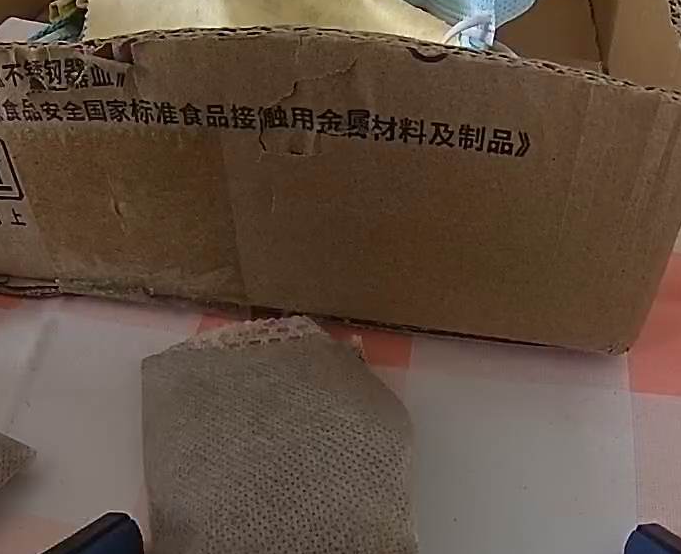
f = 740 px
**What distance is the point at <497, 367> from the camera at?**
I'd estimate 180 mm.

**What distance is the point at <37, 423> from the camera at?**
I'd estimate 170 mm.

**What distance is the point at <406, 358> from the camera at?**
I'd estimate 184 mm.

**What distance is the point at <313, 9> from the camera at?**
I'd estimate 252 mm.

